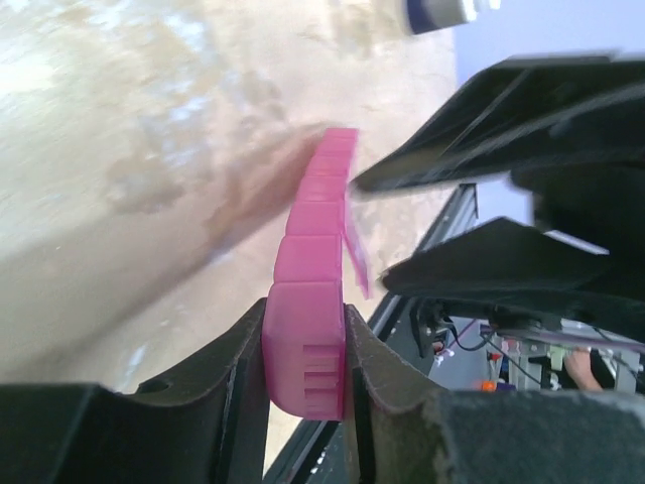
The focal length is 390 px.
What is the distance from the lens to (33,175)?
12.6cm

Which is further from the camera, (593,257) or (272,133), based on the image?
(272,133)

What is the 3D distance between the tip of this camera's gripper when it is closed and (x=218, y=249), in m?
0.07

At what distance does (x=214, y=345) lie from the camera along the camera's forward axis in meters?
0.10

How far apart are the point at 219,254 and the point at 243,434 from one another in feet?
0.40

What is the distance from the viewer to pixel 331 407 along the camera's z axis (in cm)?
11.9

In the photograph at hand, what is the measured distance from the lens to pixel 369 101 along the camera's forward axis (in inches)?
13.51

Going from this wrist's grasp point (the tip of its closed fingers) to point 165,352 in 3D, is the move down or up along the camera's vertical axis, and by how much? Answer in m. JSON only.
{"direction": "down", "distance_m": 0.023}

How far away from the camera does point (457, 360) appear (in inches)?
25.67

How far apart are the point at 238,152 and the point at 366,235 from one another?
168 millimetres

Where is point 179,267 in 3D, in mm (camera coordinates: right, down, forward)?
(-67, 10, 177)

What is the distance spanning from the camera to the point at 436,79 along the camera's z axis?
20.48 inches

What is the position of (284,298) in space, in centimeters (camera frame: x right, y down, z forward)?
(-1.3, 1.6, 11.8)

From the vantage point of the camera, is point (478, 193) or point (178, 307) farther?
point (478, 193)

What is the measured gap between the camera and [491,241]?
0.597 feet

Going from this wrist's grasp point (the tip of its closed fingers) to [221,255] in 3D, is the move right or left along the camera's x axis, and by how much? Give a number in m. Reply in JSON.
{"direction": "left", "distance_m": 0.046}

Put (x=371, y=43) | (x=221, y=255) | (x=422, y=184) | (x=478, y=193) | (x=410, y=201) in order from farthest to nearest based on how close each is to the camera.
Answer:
(x=478, y=193), (x=410, y=201), (x=371, y=43), (x=221, y=255), (x=422, y=184)

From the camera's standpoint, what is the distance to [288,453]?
10.11 inches

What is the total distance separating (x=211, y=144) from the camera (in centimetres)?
19.0

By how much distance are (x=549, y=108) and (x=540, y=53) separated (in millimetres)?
561

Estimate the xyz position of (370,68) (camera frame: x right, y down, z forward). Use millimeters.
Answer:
(36, -155, 343)

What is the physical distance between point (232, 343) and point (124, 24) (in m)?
0.13

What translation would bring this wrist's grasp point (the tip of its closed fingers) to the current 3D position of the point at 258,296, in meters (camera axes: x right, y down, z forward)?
(-0.032, 0.005, 0.077)

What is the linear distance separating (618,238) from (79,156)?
0.665 feet

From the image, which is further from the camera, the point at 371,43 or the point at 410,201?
the point at 410,201

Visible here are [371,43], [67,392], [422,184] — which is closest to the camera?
[67,392]

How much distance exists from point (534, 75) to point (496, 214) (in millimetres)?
649
